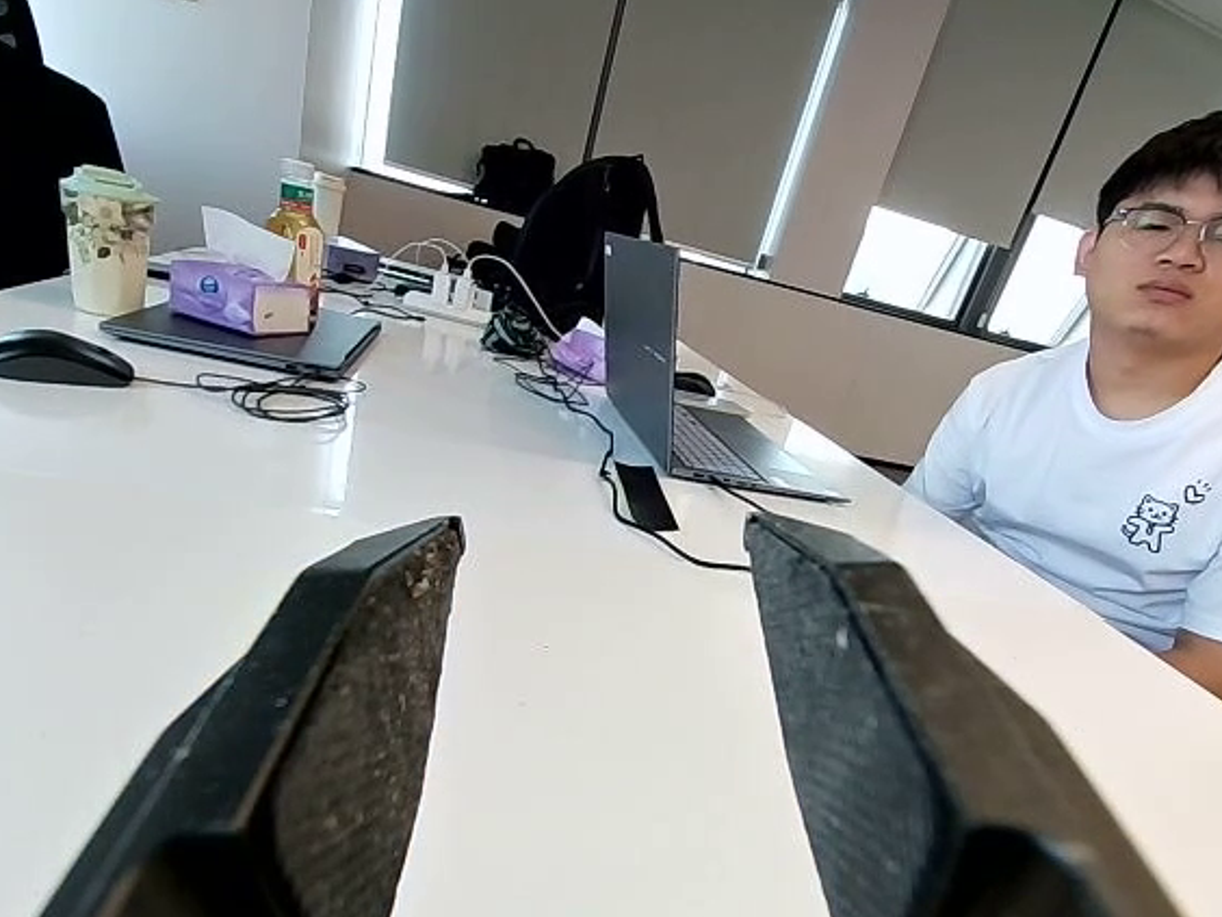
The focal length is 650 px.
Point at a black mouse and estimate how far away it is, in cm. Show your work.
Pixel: (42, 356)
Opposite edges: (54, 383), (58, 331)
Size in the image = sqrt((58 - 54)^2 + (383 - 331)^2) = 52 px
Actual size ≈ 4.5 cm
Distance from the camera = focal length * actual size / size in the image = 650 * 4.5 / 52 = 56.2 cm
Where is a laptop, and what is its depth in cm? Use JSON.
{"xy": [644, 395], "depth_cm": 77.3}
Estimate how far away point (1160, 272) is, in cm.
69.6
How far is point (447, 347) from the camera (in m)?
1.04
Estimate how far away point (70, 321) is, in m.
0.69
